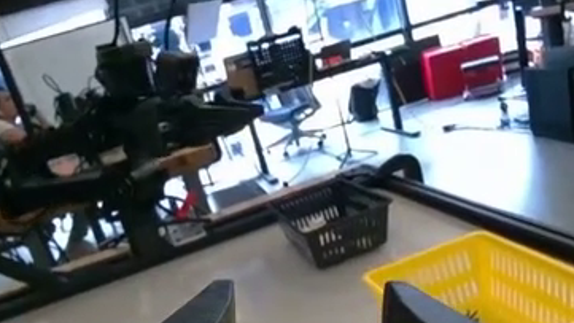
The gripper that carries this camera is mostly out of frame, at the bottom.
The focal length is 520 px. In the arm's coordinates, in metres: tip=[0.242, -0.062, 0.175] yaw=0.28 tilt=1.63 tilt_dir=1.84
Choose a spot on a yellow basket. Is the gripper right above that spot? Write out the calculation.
Yellow basket: at (535, 298)
Spot straight below the gripper: below the image
Gap right in the image: about 0.148 m
Gap up in the image: about 0.248 m
Image right, in the arm's axes = (cos(yaw), sin(yaw)) = (cos(0.28), sin(0.28)) = (0.961, 0.276)
Image up, in the arm's axes = (-sin(yaw), cos(yaw)) = (-0.276, 0.961)
Move = gap right * image right + gap up * image up = 0.148 * (0.961, 0.276) + 0.248 * (-0.276, 0.961) = (0.074, 0.279) m
New position = tip + move = (0.242, -0.062) + (0.074, 0.279) = (0.316, 0.217) m
Length of the move = sqrt(0.074^2 + 0.279^2) = 0.289 m
Lined up (within 0.02 m)? 0.289 >= 0.02, so no
